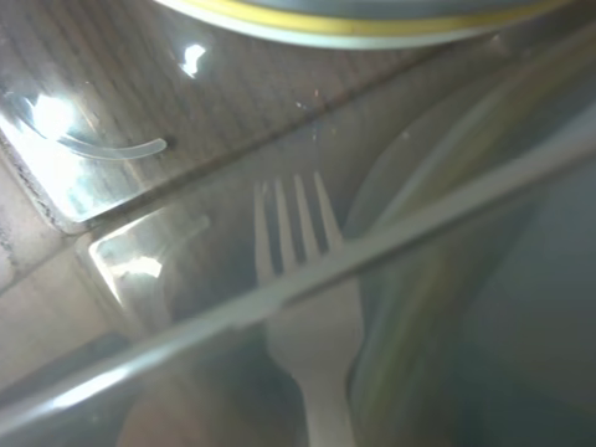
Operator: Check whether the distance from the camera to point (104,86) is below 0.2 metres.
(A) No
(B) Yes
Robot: B
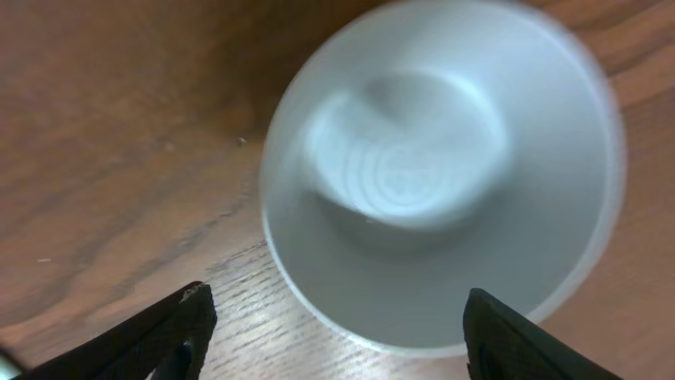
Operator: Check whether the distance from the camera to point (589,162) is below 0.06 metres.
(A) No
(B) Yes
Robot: A
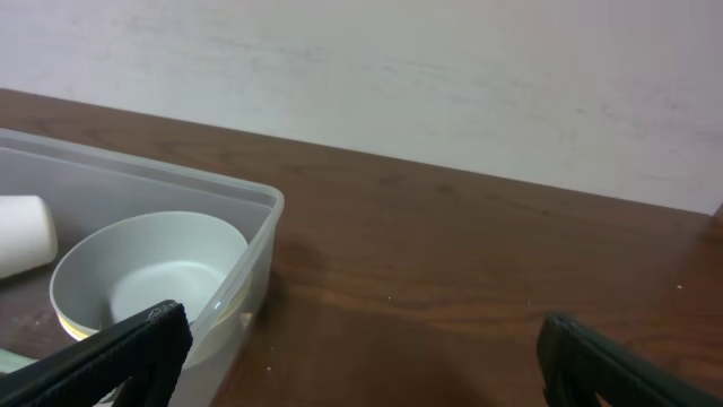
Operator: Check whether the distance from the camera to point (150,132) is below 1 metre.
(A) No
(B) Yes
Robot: B
